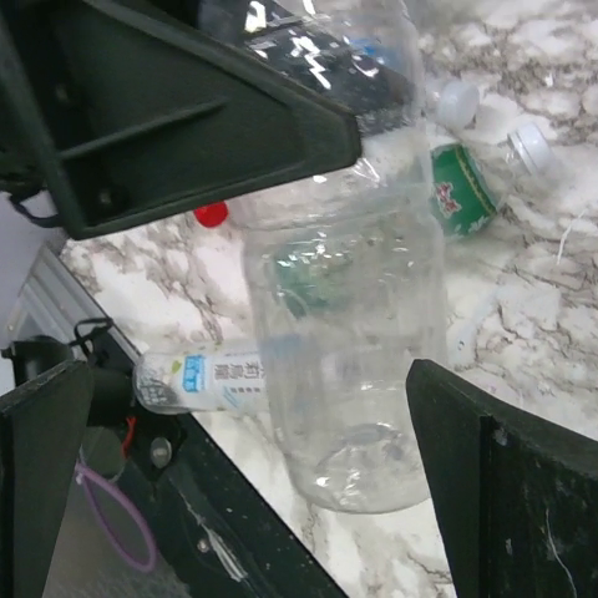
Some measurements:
Lateral offset, tool tip to the blue label at (x=194, y=361)? A rough figure will do. -> 0.06 m left
